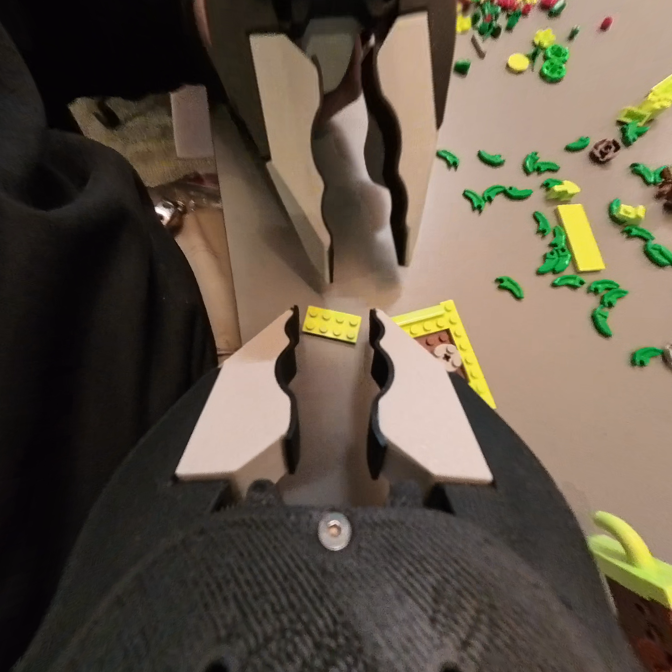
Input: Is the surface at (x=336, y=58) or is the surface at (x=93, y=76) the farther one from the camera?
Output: surface at (x=93, y=76)
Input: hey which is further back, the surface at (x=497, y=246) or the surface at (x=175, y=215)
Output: surface at (x=175, y=215)
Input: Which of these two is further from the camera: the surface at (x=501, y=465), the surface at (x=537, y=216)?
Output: surface at (x=537, y=216)
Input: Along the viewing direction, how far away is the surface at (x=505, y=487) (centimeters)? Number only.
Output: 6.0
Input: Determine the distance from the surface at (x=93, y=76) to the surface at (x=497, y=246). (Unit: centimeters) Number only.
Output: 33.5
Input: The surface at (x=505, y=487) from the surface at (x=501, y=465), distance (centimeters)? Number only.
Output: 0.5
